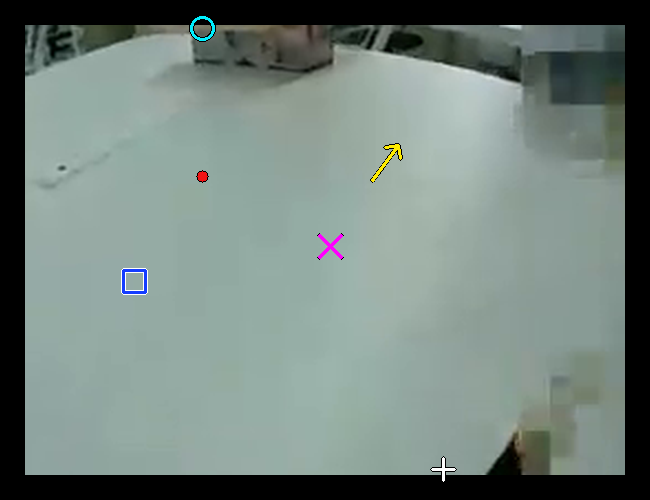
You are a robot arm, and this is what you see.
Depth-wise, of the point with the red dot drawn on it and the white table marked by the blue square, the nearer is the white table marked by the blue square.
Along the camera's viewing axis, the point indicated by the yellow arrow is 20 in out.
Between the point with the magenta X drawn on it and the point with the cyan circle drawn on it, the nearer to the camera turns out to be the point with the magenta X drawn on it.
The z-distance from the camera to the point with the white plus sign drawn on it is 8 in.
